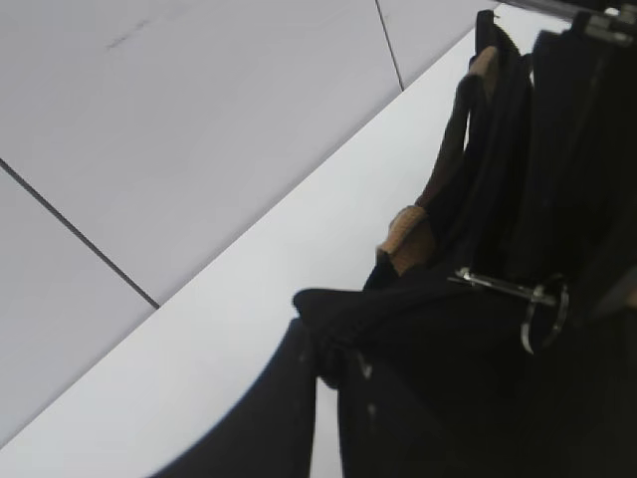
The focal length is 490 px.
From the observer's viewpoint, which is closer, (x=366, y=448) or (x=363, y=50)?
(x=366, y=448)

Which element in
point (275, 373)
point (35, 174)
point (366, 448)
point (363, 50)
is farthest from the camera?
point (363, 50)

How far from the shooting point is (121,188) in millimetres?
460

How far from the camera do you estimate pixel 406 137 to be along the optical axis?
531mm

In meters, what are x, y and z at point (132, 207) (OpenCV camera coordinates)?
(-0.183, -0.017, 0.477)

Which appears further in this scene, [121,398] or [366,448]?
[121,398]

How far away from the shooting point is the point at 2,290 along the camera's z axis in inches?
17.57

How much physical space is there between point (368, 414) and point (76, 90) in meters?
0.403

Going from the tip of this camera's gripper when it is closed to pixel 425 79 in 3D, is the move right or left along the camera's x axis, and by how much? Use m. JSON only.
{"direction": "right", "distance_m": 0.122}

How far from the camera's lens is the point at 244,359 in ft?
1.416

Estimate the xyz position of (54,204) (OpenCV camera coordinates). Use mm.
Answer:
(-238, -18, 439)

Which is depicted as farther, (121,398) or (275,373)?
(121,398)

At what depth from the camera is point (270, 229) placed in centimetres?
53.0

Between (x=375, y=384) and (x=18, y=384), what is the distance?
1.723 ft

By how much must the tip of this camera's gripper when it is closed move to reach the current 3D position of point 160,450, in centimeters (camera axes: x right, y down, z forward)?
(-13.5, 15.5, 28.9)

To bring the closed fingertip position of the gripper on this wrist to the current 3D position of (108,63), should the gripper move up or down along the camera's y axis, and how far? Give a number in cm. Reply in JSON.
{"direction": "up", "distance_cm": 16.4}

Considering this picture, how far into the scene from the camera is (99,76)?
40.1 cm

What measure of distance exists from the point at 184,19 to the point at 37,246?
0.242 m

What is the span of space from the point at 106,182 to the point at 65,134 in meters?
0.056

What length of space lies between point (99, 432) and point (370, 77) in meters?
0.468

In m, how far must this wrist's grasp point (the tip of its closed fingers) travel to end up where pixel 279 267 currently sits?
0.370

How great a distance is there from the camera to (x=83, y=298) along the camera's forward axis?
492 millimetres

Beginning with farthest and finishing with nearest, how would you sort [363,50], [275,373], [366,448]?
[363,50], [275,373], [366,448]

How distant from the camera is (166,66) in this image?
0.430 m

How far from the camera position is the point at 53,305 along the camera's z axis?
1.569ft

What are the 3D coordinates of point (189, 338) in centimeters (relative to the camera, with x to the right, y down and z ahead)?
(-12.8, 11.0, 47.7)

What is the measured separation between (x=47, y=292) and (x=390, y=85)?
0.440 metres
